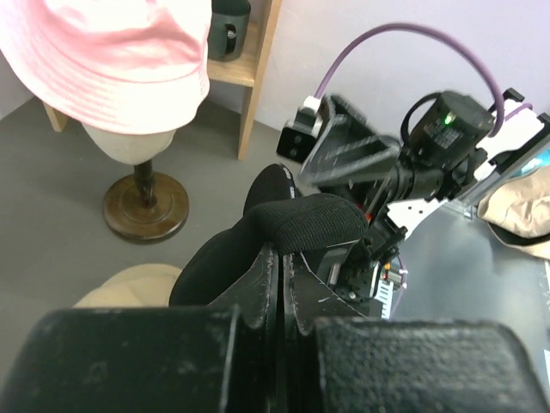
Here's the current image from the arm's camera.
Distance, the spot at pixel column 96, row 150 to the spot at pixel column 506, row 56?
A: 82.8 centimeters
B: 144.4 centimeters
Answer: A: 82.8 centimeters
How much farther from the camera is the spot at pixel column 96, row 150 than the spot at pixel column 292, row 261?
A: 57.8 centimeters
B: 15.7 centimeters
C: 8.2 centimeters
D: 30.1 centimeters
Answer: A: 57.8 centimeters
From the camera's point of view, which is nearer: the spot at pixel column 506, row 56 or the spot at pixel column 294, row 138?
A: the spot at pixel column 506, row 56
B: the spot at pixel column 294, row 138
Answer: B: the spot at pixel column 294, row 138
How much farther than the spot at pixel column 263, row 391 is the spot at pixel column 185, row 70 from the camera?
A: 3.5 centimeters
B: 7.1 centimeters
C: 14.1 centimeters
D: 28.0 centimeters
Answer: D: 28.0 centimeters
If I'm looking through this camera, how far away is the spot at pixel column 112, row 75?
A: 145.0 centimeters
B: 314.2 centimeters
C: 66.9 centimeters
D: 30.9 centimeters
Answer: D: 30.9 centimeters
